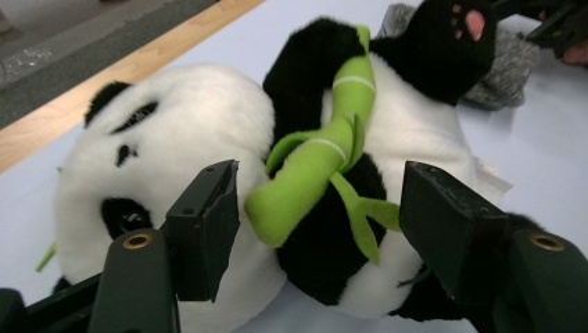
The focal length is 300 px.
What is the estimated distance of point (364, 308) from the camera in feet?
0.476

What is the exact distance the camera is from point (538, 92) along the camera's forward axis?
1.062 feet

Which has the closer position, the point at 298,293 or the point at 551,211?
the point at 298,293

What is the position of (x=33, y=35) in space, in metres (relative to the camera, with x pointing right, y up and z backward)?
(-1.174, 0.593, -1.350)

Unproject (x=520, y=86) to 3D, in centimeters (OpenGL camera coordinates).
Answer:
(20.0, 7.1, -26.3)

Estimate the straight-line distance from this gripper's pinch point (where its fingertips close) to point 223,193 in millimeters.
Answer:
42

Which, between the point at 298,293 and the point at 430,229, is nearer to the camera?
the point at 430,229

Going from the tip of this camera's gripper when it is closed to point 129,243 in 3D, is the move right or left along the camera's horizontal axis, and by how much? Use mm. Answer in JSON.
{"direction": "left", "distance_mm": 46}

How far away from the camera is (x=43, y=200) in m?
0.211

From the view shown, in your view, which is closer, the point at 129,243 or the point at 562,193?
the point at 129,243

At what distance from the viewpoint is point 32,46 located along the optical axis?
1.305 metres

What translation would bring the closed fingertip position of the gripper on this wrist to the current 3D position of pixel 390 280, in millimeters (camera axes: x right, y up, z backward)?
(35, -45, -26)

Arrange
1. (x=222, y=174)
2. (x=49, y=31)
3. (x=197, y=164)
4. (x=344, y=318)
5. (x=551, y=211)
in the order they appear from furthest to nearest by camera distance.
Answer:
(x=49, y=31)
(x=551, y=211)
(x=344, y=318)
(x=197, y=164)
(x=222, y=174)

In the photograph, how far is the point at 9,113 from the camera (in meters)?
1.088

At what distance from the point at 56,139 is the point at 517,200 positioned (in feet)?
1.244

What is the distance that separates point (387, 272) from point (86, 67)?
1.530 metres

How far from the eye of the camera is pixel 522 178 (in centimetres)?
25.6

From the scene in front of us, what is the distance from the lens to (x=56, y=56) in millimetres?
1285

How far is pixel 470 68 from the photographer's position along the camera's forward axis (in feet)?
0.482

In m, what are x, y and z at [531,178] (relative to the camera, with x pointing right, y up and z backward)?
(0.205, -0.010, -0.257)

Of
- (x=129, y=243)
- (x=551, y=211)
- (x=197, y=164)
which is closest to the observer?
(x=129, y=243)

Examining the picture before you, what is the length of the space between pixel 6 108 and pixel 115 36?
0.542m

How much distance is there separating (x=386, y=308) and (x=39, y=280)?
0.666ft

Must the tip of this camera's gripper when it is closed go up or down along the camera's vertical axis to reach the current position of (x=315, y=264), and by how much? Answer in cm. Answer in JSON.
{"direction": "down", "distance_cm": 3.8}

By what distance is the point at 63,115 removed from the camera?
280mm

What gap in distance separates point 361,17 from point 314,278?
1.161ft

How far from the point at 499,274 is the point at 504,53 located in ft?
0.927
